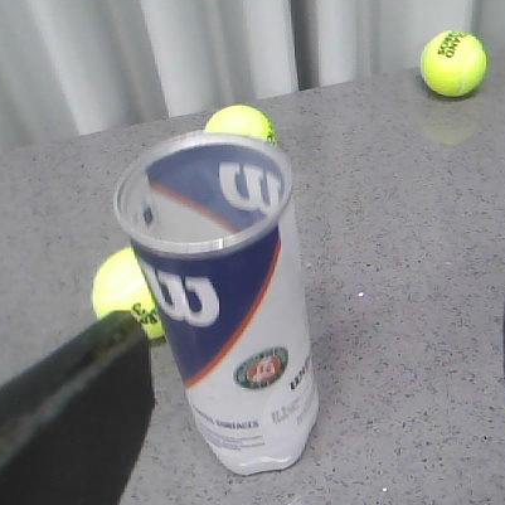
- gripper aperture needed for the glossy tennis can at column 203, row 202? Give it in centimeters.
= 6.5
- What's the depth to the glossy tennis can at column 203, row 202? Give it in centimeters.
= 29.0
